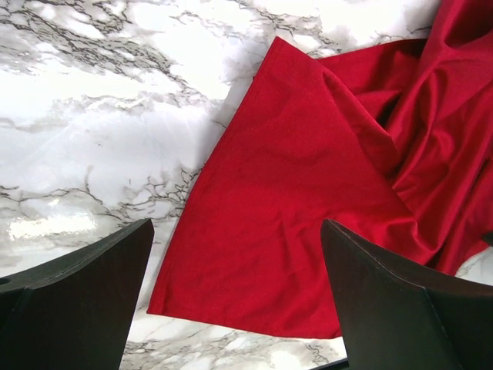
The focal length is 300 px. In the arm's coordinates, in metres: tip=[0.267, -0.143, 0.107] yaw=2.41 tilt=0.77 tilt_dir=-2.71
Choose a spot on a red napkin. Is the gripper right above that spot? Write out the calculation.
Red napkin: at (368, 139)
Where the gripper would land: (198, 193)
Offset right in the image ~ 0.147 m
Offset up in the image ~ 0.039 m
Image right, in the arm's axes = (cos(yaw), sin(yaw)) = (cos(2.41), sin(2.41)) = (-0.744, 0.668)
Image up, in the arm's axes = (-sin(yaw), cos(yaw)) = (-0.668, -0.744)
Move = offset right * image right + offset up * image up = 0.147 * (-0.744, 0.668) + 0.039 * (-0.668, -0.744) = (-0.135, 0.069) m
Goal = tip + move = (0.267, -0.143) + (-0.135, 0.069) = (0.132, -0.074) m
Distance to move = sqrt((-0.135)**2 + 0.069**2) = 0.152 m
Lined up (within 0.02 m)? 0.152 >= 0.02, so no
